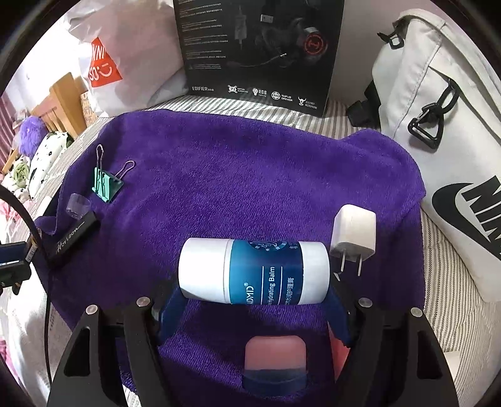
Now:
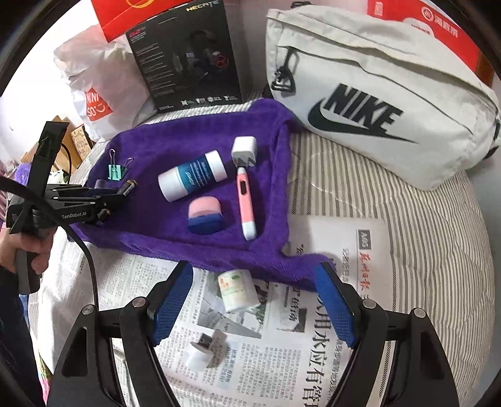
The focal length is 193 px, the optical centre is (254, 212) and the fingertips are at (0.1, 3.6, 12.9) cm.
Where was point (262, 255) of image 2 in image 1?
out of view
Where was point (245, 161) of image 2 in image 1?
[351, 256]
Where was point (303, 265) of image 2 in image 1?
out of view
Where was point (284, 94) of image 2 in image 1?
[417, 143]
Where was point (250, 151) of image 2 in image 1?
[371, 247]
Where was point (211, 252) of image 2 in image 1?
out of view
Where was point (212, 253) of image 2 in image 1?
out of view
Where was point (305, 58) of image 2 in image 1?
[465, 109]
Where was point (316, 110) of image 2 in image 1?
[451, 192]
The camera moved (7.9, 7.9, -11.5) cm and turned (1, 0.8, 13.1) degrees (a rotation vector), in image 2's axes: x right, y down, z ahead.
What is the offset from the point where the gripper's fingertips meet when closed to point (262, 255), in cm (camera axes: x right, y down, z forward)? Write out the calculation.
Match in image 1: out of view, so can't triangulate
Estimated depth ≈ 14.0 cm
Right of the camera = (x − centre x) × depth / focal length = (262 − 254) × 14.0 / 193 = 0.6 cm
Down from the camera = (y − centre y) × depth / focal length = (255 − 212) × 14.0 / 193 = 3.1 cm
From the fingertips = (right, down, depth) − fingertips = (0.6, 3.1, 14.0) − (0.1, 3.6, 12.9) = (0.5, -0.5, 1.1) cm
Is that point where the fingertips would close? maybe
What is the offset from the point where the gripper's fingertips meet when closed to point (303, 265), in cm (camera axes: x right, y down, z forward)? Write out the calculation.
Match in image 1: out of view, so can't triangulate
Estimated depth ≈ 13.7 cm
Right of the camera ≈ 3.6 cm
Down from the camera ≈ 3.9 cm
From the fingertips = (right, down, depth) − fingertips = (3.6, 3.9, 13.7) − (0.1, 3.6, 12.9) = (3.5, 0.3, 0.8) cm
Is that point where the fingertips would close? maybe
